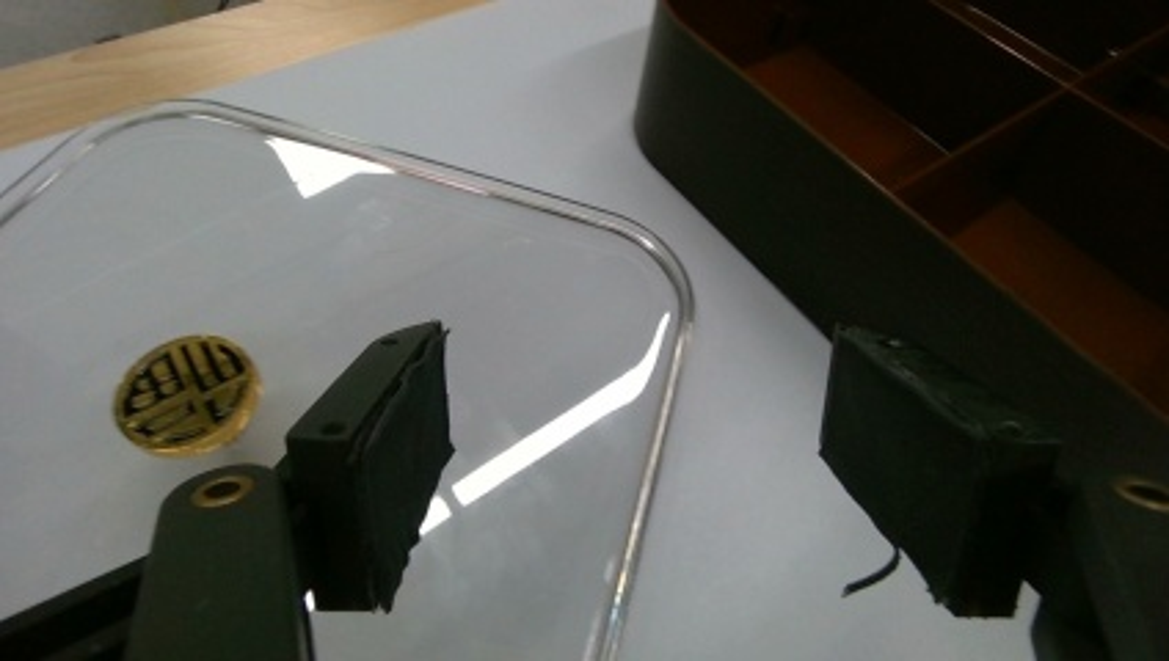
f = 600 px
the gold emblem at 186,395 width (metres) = 0.034
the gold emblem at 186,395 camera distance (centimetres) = 15.3
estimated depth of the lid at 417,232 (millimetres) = 230
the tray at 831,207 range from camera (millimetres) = 195
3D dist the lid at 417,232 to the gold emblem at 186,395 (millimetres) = 103
